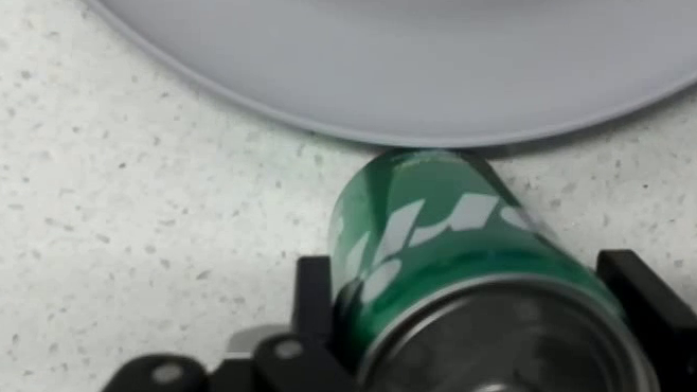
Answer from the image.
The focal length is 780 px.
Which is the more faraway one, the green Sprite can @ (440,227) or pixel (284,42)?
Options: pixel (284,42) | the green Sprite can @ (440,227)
pixel (284,42)
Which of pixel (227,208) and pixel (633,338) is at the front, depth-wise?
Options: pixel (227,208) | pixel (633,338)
pixel (633,338)
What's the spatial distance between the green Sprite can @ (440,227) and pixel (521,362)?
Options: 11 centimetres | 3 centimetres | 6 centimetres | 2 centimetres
3 centimetres
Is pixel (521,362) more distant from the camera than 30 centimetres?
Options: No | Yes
No
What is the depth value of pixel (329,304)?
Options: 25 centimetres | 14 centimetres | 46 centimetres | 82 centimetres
14 centimetres
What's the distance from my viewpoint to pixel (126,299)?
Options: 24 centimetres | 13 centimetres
24 centimetres
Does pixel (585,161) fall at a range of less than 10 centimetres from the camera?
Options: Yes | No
No
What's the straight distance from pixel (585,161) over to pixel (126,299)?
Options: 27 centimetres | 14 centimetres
14 centimetres
